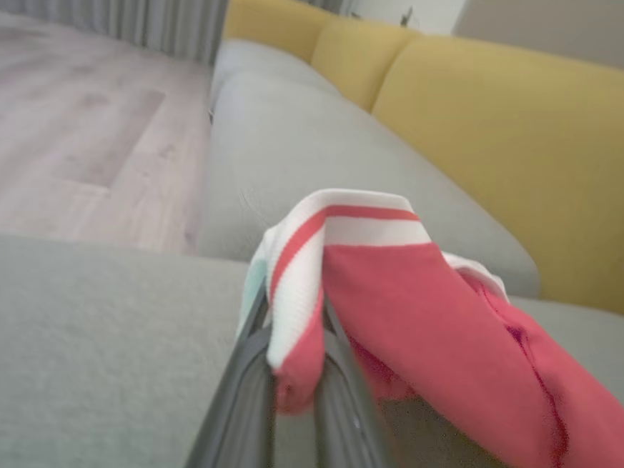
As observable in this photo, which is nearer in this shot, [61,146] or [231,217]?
[231,217]

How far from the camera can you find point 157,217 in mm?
938

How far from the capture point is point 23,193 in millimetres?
835

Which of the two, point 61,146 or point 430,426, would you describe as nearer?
point 430,426

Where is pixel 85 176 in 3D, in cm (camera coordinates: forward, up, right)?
(99.5, 17.2, -66.8)

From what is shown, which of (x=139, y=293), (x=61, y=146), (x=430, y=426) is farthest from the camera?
(x=61, y=146)

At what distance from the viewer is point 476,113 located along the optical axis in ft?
3.039

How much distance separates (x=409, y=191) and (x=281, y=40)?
2151mm

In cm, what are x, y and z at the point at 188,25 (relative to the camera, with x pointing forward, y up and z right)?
(292.2, 174.3, -103.1)

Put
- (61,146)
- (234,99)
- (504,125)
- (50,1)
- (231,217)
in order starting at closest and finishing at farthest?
(231,217), (504,125), (234,99), (61,146), (50,1)

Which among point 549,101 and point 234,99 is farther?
point 234,99

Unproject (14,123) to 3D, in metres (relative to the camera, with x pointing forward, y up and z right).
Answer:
(1.117, 0.379, -1.006)

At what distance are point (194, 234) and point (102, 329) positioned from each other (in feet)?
2.532

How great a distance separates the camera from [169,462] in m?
0.136

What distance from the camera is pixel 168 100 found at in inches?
73.09

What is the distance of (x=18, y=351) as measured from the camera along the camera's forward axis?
0.158m

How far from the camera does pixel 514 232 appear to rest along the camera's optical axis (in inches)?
29.09

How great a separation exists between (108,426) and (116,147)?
4.227 ft

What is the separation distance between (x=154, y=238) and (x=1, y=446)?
0.794 m

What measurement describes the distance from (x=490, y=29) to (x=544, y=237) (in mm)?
1099

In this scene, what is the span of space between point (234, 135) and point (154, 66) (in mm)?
2197

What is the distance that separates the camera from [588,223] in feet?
2.021

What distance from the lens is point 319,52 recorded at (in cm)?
228.4
